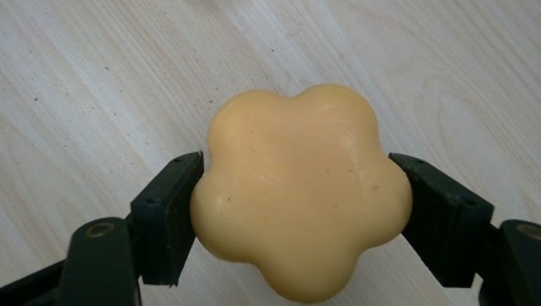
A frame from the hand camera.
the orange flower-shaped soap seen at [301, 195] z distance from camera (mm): 71
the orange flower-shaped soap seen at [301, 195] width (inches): 2.3
